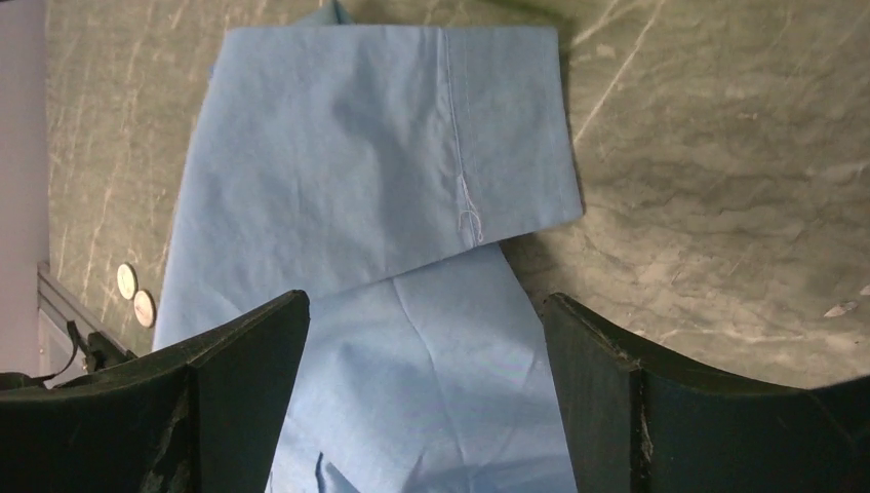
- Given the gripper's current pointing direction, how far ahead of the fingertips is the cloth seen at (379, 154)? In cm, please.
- ~7.9 cm
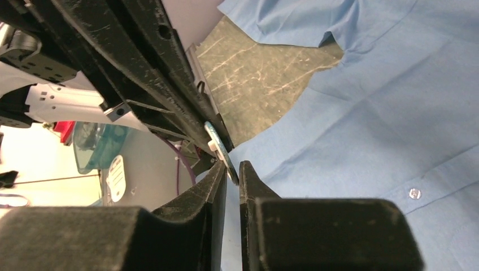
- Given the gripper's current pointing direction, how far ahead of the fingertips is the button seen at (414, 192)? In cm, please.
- ~4.7 cm
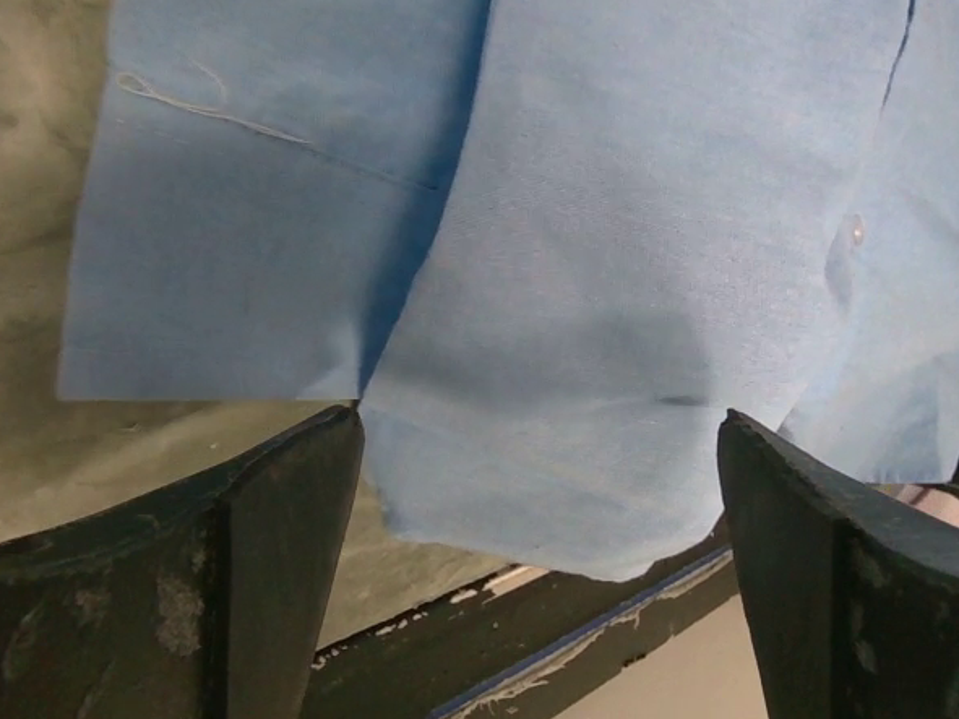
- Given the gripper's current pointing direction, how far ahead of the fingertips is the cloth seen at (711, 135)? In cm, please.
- ~6.9 cm
